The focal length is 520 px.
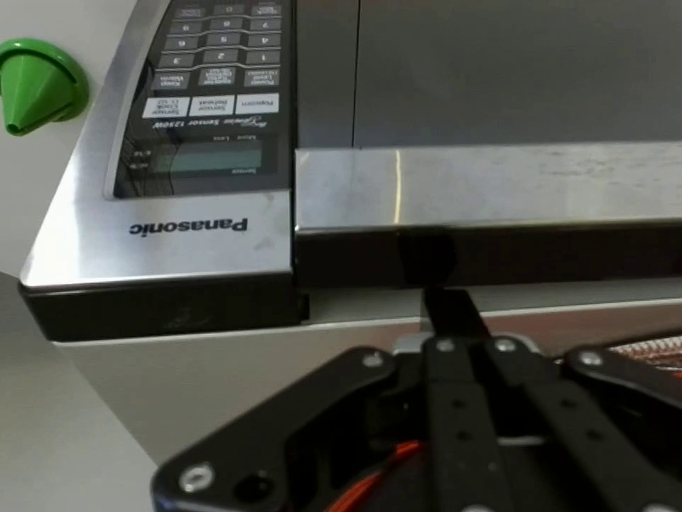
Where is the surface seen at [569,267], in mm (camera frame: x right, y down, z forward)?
(78, 4, 177)

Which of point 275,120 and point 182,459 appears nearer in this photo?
point 182,459

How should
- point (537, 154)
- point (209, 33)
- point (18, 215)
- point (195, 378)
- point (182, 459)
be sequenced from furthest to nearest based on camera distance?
point (18, 215)
point (209, 33)
point (195, 378)
point (537, 154)
point (182, 459)

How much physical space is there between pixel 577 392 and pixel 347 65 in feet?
0.566

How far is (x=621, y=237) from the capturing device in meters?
0.168

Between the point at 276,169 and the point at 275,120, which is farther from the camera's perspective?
the point at 275,120

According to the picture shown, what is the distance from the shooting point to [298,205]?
167mm

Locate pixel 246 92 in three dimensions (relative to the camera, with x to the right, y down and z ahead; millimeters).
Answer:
(-43, -74, 239)

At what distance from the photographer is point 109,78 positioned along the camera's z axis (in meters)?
0.249

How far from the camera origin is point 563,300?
0.191 metres

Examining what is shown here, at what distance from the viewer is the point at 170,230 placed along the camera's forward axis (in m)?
0.181

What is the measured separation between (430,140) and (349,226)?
5.3 centimetres

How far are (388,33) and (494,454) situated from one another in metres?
0.213

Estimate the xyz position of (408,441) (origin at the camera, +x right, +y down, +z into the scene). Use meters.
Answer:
(0.017, 0.046, 0.128)

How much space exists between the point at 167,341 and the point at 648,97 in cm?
21.2

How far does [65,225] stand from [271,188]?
73mm

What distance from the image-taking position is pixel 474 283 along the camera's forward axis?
18.0cm

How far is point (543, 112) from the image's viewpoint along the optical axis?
0.666ft

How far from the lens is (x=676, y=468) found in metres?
0.104

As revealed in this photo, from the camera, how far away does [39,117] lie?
0.405m

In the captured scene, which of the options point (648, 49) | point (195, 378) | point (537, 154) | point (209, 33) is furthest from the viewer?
point (209, 33)

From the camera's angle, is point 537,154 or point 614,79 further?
point 614,79

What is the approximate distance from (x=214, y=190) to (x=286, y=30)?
0.415 ft
